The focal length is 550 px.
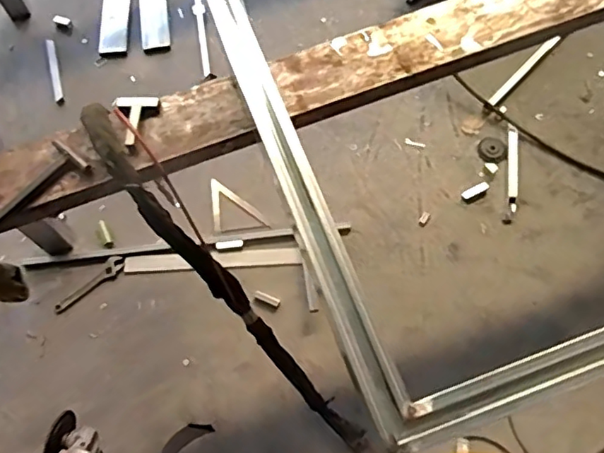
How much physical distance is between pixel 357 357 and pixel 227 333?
835mm

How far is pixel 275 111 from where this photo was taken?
3.338ft

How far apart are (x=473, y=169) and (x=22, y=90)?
153.7 cm

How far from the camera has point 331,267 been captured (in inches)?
33.84

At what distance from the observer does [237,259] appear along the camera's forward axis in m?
1.62

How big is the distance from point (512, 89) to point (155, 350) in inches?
55.15

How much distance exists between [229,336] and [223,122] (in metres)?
0.71

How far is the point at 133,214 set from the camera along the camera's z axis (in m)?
1.68

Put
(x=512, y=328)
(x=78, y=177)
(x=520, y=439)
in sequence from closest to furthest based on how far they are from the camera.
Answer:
(x=78, y=177) < (x=520, y=439) < (x=512, y=328)

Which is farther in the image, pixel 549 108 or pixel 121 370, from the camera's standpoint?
pixel 549 108

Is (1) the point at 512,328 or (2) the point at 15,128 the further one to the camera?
(2) the point at 15,128

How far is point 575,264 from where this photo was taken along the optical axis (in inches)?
61.76

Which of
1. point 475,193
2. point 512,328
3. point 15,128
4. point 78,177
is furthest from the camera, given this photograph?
point 15,128

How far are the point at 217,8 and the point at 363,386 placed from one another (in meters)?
0.78

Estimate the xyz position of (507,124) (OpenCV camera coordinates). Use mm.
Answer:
(663, -327, 1788)

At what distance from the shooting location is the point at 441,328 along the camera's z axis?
152.2cm

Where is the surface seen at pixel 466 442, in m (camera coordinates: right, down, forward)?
(0.418, 0.547, 1.401)

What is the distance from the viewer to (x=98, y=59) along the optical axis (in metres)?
1.93

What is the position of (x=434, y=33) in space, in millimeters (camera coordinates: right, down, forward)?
(268, -391, 1125)

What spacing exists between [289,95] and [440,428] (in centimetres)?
66.3

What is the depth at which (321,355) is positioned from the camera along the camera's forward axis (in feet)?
4.96

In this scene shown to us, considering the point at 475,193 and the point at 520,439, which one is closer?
the point at 520,439

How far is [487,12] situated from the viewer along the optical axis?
113.9 centimetres
